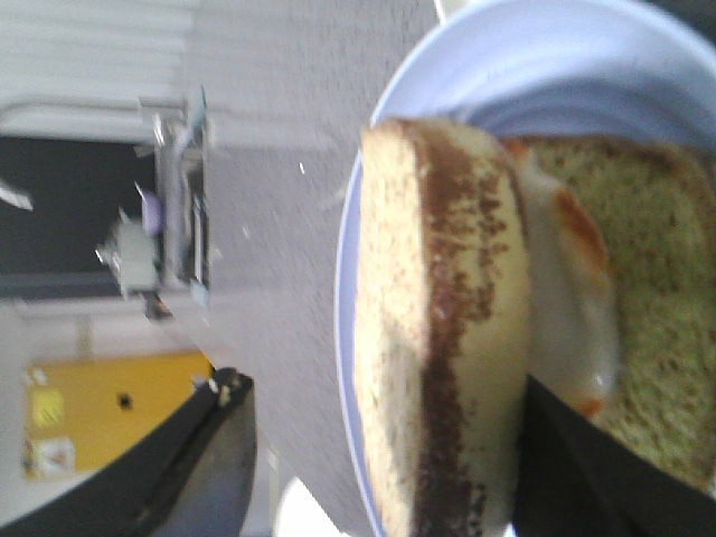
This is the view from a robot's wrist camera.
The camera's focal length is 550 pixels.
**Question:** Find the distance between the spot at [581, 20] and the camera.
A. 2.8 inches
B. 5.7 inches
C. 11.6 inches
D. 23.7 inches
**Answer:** B

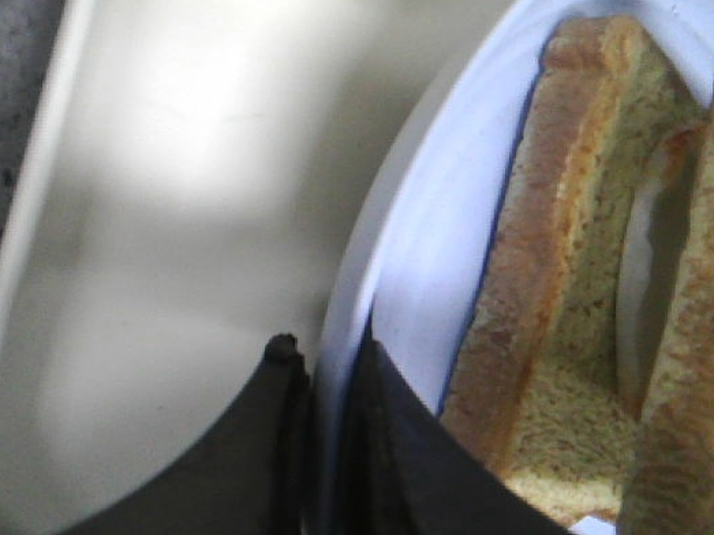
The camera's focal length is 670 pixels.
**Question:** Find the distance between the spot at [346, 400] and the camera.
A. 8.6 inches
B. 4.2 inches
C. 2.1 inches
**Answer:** B

